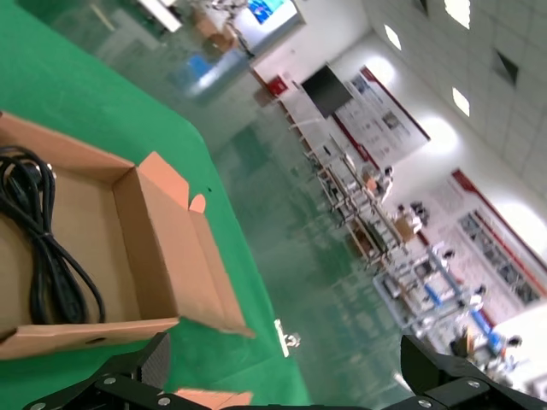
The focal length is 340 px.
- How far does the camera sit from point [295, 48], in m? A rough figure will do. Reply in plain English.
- Looks like 5.7 m.
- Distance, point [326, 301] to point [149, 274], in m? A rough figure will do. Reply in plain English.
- It's about 2.6 m.
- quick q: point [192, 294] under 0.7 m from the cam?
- yes
